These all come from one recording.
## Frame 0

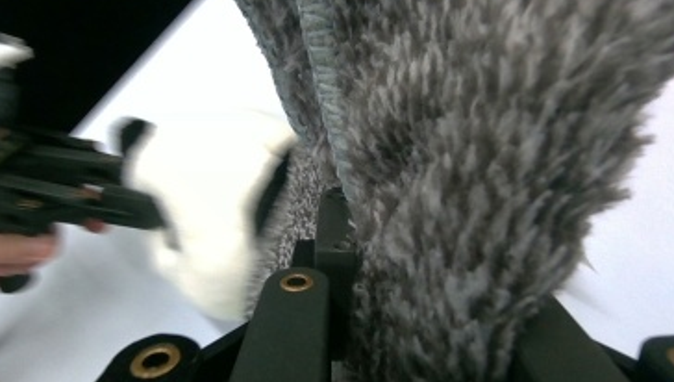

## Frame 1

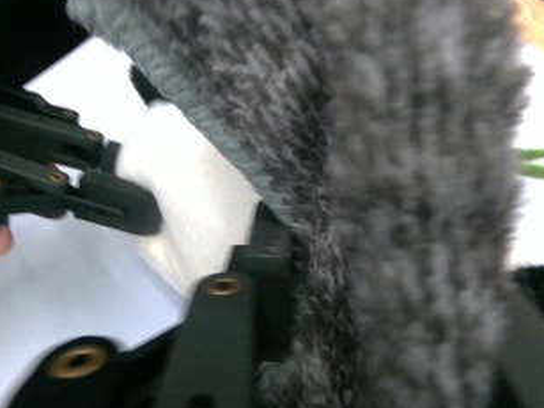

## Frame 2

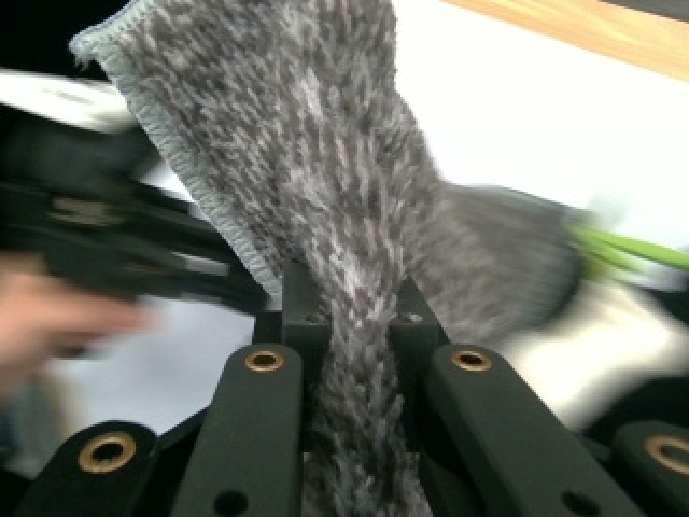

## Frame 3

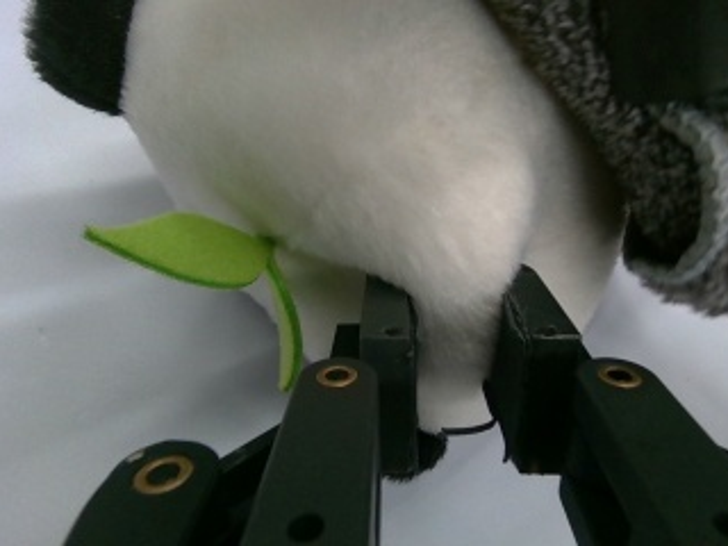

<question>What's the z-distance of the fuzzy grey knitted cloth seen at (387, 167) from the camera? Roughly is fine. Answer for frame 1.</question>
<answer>About 59 mm.</answer>
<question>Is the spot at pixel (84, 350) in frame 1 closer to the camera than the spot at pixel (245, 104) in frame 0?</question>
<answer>Yep.</answer>
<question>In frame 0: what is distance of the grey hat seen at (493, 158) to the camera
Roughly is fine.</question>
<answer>About 58 mm.</answer>
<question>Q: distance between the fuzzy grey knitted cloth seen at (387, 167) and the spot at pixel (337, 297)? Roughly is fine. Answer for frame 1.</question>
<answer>About 30 mm.</answer>
